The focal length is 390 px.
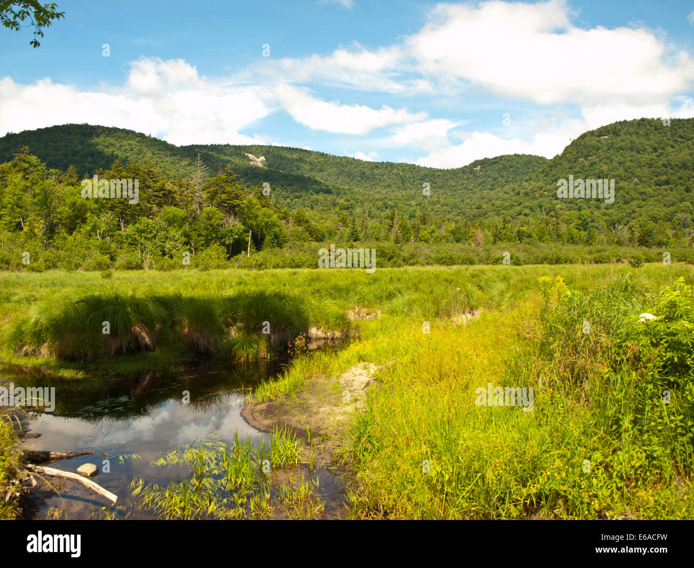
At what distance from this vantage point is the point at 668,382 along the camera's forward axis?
5.09m

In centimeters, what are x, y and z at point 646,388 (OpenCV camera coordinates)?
(390, 136, 511)

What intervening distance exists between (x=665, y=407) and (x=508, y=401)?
6.80 ft

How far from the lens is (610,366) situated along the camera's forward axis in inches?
240

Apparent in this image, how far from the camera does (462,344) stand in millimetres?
9906

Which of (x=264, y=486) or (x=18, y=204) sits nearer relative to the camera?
(x=264, y=486)

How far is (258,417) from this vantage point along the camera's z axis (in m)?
8.45

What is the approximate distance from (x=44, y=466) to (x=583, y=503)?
290 inches

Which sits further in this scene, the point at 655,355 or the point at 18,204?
the point at 18,204

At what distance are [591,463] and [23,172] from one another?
84.8 meters

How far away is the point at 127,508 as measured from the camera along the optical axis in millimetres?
5191

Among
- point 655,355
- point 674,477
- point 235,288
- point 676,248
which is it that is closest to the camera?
point 674,477

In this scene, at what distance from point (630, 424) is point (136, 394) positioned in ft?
33.2

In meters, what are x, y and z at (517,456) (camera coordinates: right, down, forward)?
(2.09, 2.11, 4.81)

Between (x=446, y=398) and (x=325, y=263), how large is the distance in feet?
130

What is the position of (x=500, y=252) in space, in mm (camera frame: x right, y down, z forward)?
(23455, -4895, 60094)

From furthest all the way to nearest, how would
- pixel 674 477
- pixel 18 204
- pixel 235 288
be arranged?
pixel 18 204
pixel 235 288
pixel 674 477

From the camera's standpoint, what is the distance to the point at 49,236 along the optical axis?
171ft

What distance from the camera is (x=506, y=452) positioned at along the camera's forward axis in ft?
15.5

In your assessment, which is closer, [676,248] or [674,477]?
[674,477]

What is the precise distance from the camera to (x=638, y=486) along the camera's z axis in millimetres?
4348

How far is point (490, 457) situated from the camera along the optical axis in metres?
4.81

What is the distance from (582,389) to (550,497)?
7.61 feet
